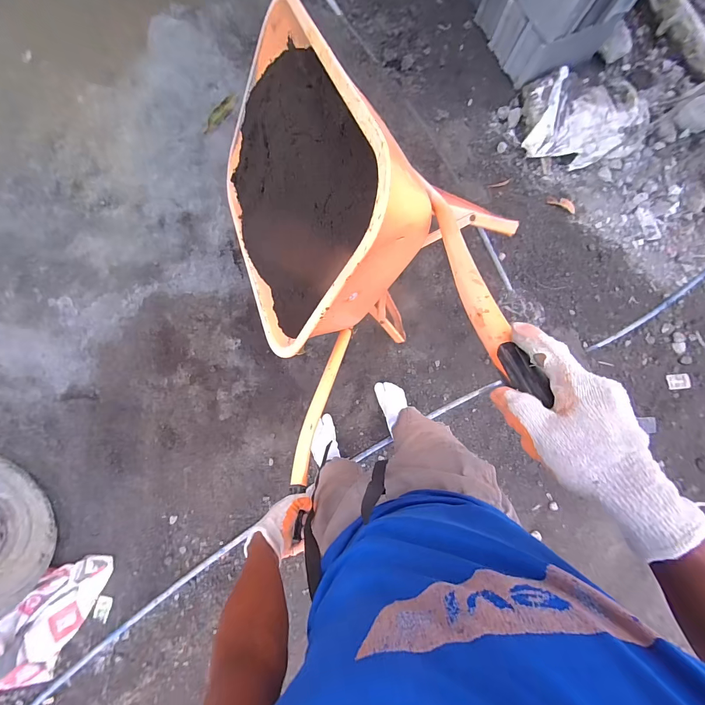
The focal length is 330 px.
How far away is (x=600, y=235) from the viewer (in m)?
1.43

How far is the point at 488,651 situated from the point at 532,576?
8.3cm

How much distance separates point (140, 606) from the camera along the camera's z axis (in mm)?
1191

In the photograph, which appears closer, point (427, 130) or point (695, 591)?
point (695, 591)

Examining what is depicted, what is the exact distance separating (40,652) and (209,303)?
4.344 ft

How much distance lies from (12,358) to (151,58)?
136.0cm

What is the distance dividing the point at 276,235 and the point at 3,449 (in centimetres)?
132.0

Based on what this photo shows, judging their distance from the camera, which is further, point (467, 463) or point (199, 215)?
point (199, 215)

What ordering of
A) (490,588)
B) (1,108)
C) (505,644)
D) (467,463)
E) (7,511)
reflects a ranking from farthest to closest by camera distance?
(1,108) > (7,511) > (467,463) > (490,588) > (505,644)

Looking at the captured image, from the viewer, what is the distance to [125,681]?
1.15 metres

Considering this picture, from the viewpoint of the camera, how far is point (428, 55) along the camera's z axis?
4.810 ft

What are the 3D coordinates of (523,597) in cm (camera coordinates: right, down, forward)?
(11.0, 15.8, 21.3)

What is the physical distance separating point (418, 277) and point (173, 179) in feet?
3.60

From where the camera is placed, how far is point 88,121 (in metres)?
1.39

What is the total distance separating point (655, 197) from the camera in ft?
4.72

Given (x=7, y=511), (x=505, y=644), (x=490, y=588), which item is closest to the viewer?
(x=505, y=644)

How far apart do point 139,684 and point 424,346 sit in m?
1.59

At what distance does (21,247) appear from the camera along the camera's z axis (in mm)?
1310

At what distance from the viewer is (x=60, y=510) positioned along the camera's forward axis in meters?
1.21

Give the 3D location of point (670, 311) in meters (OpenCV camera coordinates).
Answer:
(1.356, -0.175, 1.411)

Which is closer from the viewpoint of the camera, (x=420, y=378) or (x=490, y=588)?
(x=490, y=588)

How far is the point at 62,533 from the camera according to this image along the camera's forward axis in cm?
118.9

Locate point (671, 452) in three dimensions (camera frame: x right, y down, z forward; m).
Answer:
(1.356, 0.426, 1.407)
